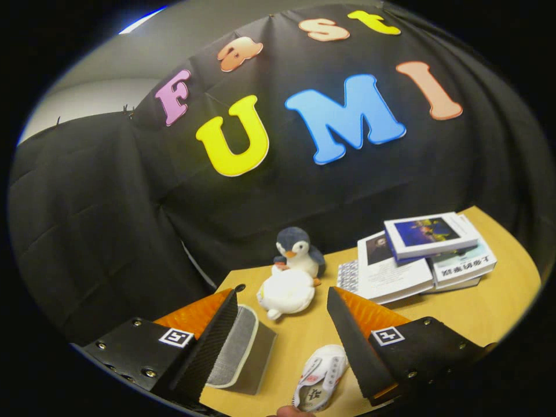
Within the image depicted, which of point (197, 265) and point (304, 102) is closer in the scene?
point (304, 102)

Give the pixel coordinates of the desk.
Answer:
(487,313)

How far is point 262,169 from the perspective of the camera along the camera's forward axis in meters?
0.717

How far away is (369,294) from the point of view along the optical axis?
33.0cm

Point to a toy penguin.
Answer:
[297,250]

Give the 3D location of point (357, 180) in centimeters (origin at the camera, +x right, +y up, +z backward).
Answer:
(26.8, 11.1, -59.7)

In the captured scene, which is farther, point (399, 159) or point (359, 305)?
point (399, 159)

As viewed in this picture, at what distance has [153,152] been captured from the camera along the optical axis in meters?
0.936

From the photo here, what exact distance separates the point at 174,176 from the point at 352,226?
928 millimetres

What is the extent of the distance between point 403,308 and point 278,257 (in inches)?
17.19

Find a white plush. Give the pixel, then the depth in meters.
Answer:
(288, 292), 0.452 meters

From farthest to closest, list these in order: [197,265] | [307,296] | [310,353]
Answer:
[197,265]
[307,296]
[310,353]

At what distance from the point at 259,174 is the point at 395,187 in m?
0.505

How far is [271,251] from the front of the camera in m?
0.849

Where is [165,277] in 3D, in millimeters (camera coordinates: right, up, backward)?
(-665, -455, -902)

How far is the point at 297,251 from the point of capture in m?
0.528

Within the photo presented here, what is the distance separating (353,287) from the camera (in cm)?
41.6

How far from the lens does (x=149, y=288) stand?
2.572 feet

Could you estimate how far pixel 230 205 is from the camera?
2.754 feet

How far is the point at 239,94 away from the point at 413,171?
738mm
